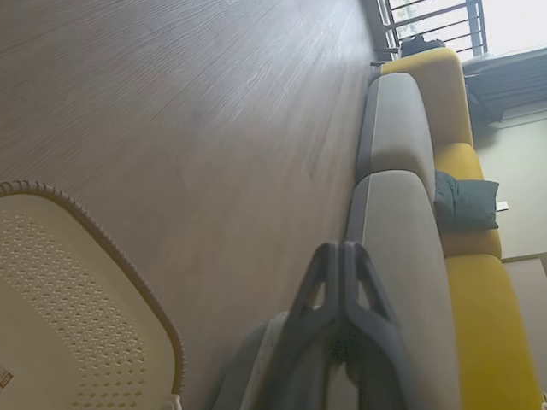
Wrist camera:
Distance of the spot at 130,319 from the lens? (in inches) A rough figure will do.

Around 21in.

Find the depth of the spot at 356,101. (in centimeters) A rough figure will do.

Maybe 235cm.

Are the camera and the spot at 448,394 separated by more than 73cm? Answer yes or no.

Yes.

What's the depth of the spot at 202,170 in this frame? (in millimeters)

911mm, roughly.

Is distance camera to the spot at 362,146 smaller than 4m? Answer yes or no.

Yes.

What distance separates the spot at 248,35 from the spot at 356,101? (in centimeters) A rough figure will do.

My estimate is 125cm.

